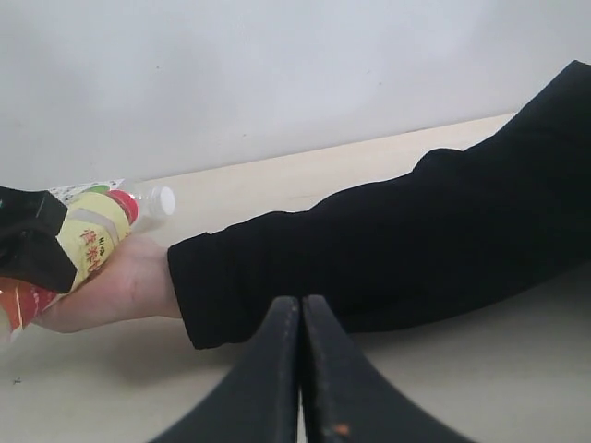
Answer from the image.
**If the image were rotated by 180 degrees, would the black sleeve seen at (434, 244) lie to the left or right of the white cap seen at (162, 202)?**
Left

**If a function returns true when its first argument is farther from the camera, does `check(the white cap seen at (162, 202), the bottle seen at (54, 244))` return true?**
Yes

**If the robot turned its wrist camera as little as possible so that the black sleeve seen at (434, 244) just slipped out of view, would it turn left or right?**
Left

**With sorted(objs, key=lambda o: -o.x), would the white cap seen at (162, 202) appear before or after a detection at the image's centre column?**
After

